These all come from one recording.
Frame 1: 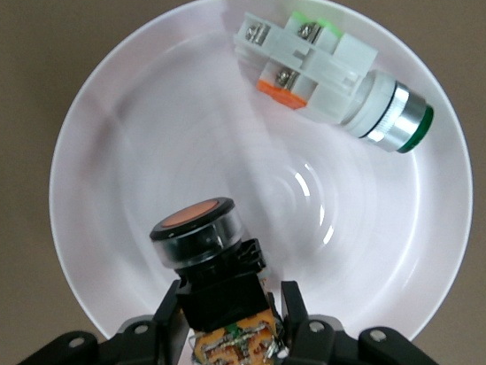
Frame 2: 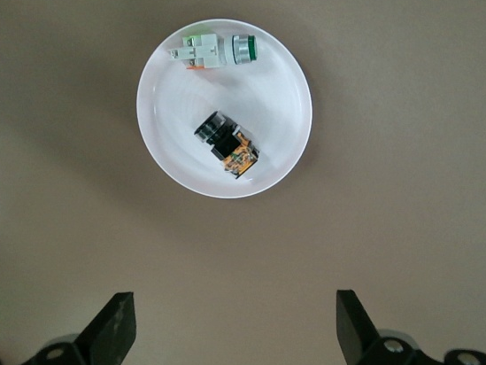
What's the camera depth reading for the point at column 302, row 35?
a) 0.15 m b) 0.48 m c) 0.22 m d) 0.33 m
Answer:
d
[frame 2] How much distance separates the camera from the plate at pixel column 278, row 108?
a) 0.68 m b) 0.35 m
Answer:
b
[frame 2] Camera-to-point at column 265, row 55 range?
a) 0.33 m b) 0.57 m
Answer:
a
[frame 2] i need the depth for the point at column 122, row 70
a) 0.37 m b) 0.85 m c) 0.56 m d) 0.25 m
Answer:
a
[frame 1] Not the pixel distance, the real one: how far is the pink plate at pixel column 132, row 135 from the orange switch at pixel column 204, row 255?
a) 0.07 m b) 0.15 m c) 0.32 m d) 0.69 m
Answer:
a
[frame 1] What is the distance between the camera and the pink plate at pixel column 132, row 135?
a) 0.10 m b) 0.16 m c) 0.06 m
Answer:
b
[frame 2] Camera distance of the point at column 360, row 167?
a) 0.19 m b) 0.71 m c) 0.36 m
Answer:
c
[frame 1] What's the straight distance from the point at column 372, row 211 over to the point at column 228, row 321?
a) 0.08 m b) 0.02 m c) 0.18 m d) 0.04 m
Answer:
a
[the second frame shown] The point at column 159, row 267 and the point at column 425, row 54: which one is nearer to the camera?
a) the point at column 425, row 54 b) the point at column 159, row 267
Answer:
a
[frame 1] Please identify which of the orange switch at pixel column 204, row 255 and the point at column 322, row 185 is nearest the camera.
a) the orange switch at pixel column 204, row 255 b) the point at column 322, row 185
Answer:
a
